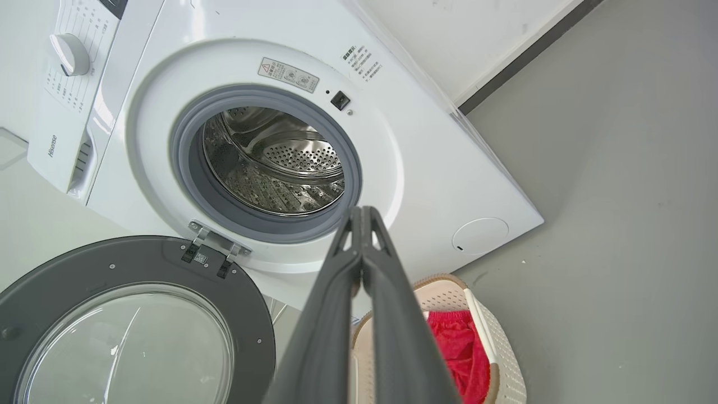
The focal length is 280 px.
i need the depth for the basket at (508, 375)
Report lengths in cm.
Approx. 38.8 centimeters
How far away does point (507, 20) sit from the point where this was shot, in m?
Approx. 0.821 meters
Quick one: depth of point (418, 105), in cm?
Approx. 39.8 centimeters
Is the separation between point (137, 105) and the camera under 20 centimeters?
No
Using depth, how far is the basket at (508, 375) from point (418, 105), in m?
Approx. 0.406 meters
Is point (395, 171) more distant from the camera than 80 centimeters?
No
